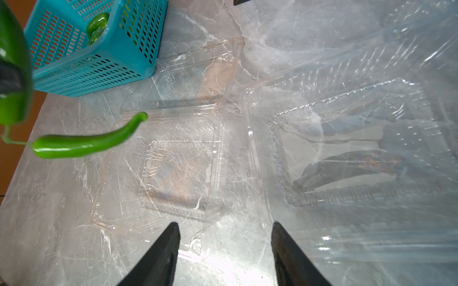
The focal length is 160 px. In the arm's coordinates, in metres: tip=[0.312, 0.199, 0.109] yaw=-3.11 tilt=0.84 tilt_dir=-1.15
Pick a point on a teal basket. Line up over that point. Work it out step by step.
Teal basket: at (75, 69)
Where the gripper would land: (259, 213)
Gap right in the picture ≈ -0.277 m
Gap up in the picture ≈ 0.200 m
Picture right, in the arm's axes = (cos(yaw), sin(yaw)) = (cos(-3.11), sin(-3.11)) = (-1.000, -0.032)
Picture up, in the arm's axes = (-sin(yaw), cos(yaw)) = (0.032, -1.000)
Move = gap right · picture right + gap up · picture up = -0.277 · (-1.000, -0.032) + 0.200 · (0.032, -1.000) = (0.283, -0.191) m
Target = tip + move = (0.312, 0.199) + (0.283, -0.191) = (0.595, 0.008) m
Length of the move = √(0.283² + (-0.191)²) = 0.341 m
Lined up already (within 0.02 m)? 0.341 ≥ 0.02, so no
